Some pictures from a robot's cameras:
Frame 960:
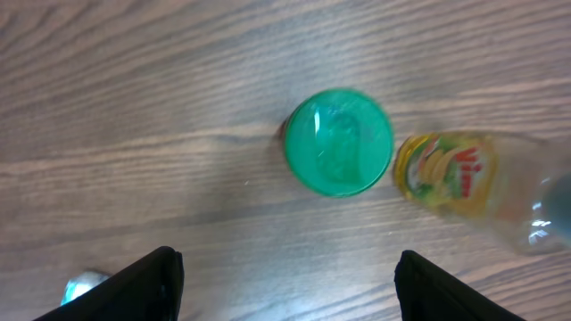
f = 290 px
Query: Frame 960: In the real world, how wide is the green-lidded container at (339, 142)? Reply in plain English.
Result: It measures about 6.5 cm.
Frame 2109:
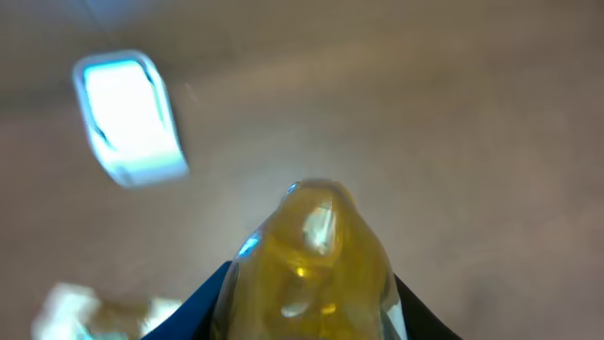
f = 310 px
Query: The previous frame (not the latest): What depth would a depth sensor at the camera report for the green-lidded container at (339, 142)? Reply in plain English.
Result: Its depth is about 17.2 cm.
